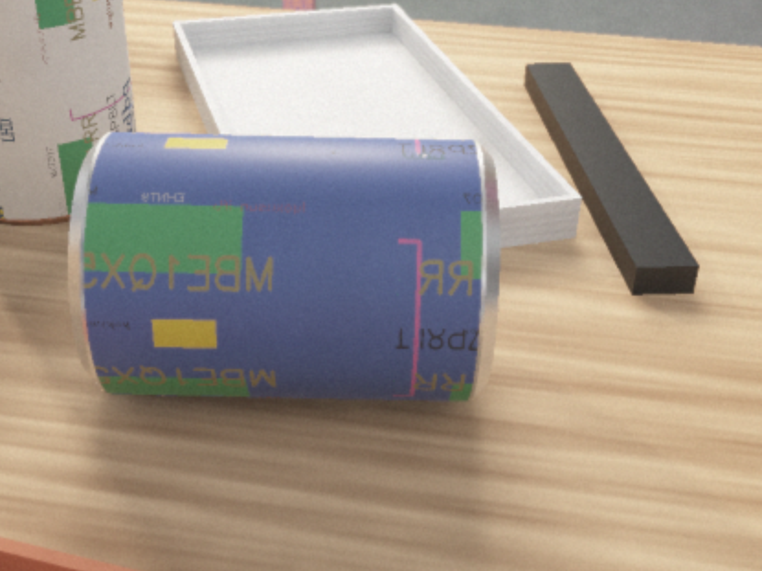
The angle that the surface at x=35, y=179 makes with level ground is 90°.
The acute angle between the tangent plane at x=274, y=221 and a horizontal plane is 39°.
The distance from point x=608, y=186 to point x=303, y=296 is 0.18 m.
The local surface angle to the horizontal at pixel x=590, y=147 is 0°.
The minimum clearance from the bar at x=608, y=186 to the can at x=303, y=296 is 0.06 m.
